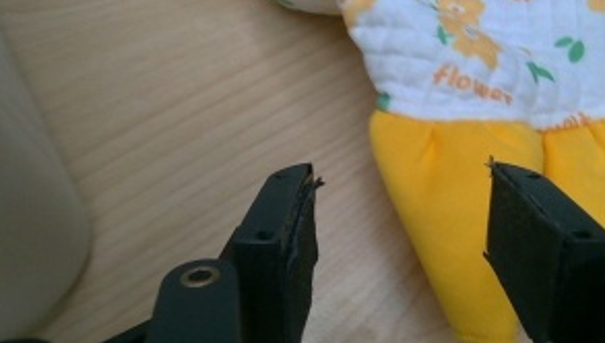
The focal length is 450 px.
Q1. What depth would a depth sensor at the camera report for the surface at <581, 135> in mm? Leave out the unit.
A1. 166

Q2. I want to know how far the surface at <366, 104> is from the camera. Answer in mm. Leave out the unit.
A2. 194

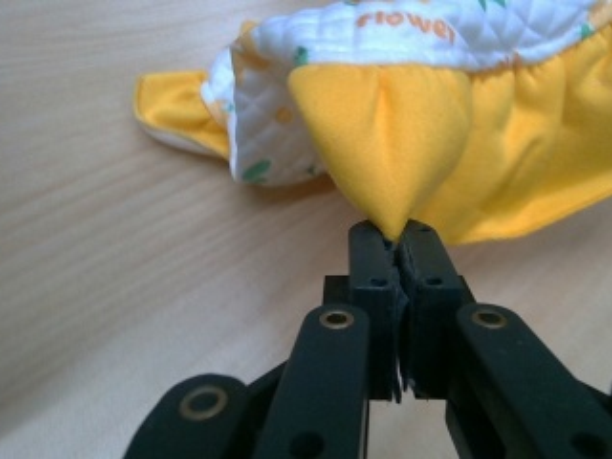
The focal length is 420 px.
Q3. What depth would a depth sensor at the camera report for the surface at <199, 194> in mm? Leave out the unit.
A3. 201

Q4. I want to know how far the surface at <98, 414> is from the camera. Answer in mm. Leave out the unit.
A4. 149

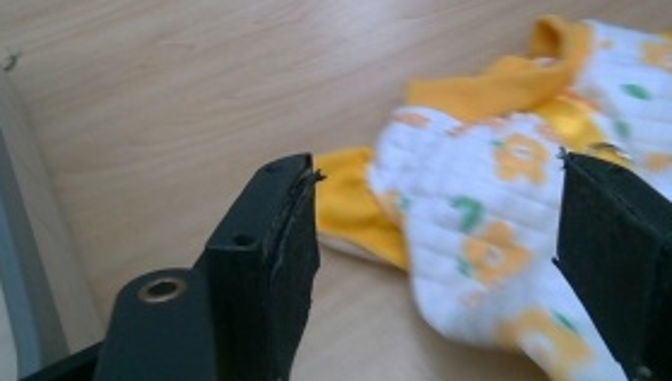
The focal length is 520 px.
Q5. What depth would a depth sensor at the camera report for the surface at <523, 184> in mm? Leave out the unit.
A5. 211

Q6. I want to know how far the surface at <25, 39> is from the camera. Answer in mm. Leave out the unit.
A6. 318

